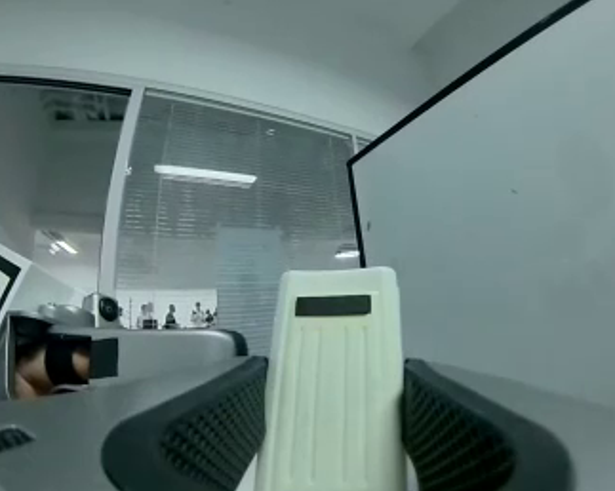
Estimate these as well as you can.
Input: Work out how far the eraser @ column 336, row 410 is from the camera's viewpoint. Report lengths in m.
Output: approximately 0.092 metres
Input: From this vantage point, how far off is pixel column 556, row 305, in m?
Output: approximately 0.336 metres
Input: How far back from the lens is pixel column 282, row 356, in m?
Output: approximately 0.103 metres
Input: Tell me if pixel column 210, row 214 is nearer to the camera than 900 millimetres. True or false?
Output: false
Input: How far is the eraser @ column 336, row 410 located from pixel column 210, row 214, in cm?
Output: approximately 129.3 centimetres
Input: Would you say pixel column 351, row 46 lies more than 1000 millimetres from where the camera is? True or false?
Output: true
